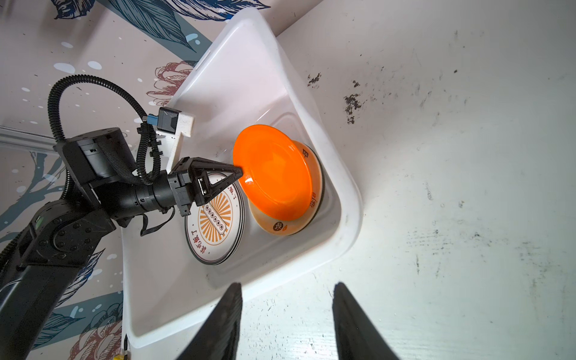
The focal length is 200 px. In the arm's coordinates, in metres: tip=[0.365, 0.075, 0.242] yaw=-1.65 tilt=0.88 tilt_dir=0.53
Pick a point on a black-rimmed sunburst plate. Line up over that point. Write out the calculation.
Black-rimmed sunburst plate: pixel (214, 221)
Where the gripper would land: (379, 247)
Offset right in the picture ≈ -0.317 m
Offset up in the picture ≈ 0.036 m
Picture right, in the arm's axes = (cos(yaw), sin(yaw)) = (cos(-1.65), sin(-1.65)) = (-0.079, -0.997)
Picture up, in the arm's axes = (-sin(yaw), cos(yaw)) = (0.997, -0.079)
Move = offset right × picture right + offset up × picture up = -0.317 × (-0.079, -0.997) + 0.036 × (0.997, -0.079) = (0.061, 0.313) m
Goal = tip + move = (0.365, 0.075) + (0.061, 0.313) = (0.426, 0.388) m
Length of the move = √(0.061² + 0.313²) = 0.319 m
Lined up already (within 0.02 m)? 0.319 ≥ 0.02, so no
